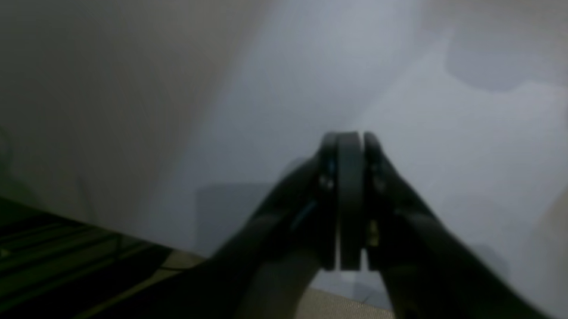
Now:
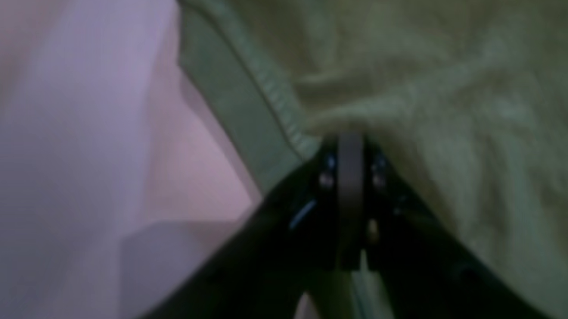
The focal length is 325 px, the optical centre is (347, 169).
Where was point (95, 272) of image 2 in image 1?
[415, 23]
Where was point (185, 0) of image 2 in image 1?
out of view
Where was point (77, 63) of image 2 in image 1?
out of view
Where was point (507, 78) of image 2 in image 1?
out of view
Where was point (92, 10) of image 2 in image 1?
out of view
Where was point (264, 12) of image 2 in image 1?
out of view
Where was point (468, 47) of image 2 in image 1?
out of view
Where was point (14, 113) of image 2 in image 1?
out of view
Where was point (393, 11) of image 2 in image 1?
out of view
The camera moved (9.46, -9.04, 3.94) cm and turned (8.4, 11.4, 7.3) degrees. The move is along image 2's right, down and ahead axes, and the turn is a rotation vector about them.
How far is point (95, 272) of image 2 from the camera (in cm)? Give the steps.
In image 1: (415, 23)
Lens distortion: small
Corrected for the turn = (415, 23) rotated by (-8.4, -11.4, -7.3) degrees = (333, 76)
Parallax in x = 333 − 95 = 238 px
Pixels from centre = 333 − 347 = -14 px
Depth = (focal length × move right − pixels from centre × move ahead) ÷ parallax = (325 × 9.46 − (-14) × 3.94) ÷ 238 = (3074.5 − (-55.16)) ÷ 238 = 3129.66 ÷ 238 = 13.1 cm
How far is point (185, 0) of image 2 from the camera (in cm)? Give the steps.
In image 1: out of view, so can't triangulate
Depth ≈ 12.4 cm
